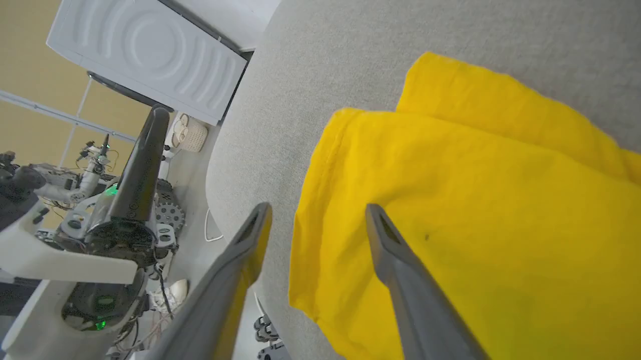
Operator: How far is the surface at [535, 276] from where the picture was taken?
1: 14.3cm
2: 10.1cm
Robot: 2
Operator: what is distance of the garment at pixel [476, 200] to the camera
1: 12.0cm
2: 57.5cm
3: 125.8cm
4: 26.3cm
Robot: 1
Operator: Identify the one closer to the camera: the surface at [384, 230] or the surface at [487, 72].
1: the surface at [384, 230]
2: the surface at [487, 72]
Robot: 1
